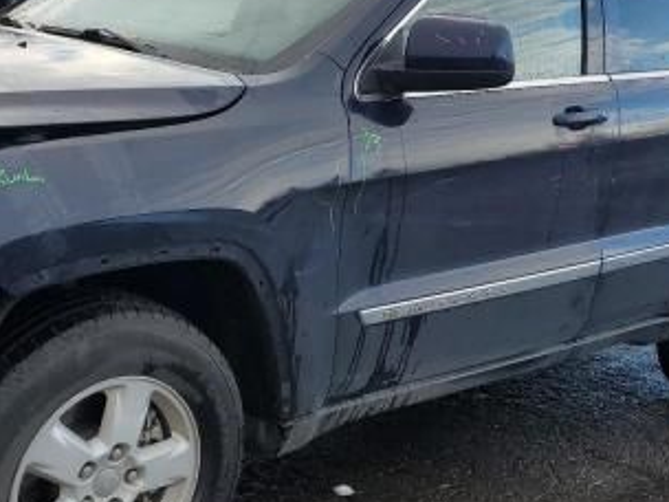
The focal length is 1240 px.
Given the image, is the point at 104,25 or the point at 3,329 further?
the point at 104,25

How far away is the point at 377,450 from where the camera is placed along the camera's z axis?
14.6 ft

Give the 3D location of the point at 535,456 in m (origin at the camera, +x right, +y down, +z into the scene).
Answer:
(0.71, 0.73, 4.56)

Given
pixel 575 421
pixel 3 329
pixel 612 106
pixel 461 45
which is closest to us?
pixel 3 329

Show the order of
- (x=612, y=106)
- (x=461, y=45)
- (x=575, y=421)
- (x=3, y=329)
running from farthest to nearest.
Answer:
(x=575, y=421) → (x=612, y=106) → (x=461, y=45) → (x=3, y=329)

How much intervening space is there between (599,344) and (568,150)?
0.78m

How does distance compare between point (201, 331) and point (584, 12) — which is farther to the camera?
point (584, 12)

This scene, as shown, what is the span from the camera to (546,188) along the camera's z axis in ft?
12.8

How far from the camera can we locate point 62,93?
2839mm

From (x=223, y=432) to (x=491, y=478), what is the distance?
4.83 feet

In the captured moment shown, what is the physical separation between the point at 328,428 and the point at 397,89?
957 millimetres

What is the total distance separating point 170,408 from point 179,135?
67cm

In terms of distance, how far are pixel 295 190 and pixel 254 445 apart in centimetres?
75

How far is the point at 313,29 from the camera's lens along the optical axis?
345 cm

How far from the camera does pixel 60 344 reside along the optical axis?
2.73 m

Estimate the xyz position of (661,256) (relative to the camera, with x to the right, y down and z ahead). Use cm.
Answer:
(112, 2, 443)

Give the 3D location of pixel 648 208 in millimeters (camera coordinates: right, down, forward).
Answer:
(1058, -148, 4344)

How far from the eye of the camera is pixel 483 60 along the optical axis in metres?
3.35

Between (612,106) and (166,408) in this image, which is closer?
(166,408)

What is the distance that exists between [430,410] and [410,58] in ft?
6.21

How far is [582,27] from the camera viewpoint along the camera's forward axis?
165 inches

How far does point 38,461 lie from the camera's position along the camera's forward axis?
278 centimetres

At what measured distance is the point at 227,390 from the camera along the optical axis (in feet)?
10.1
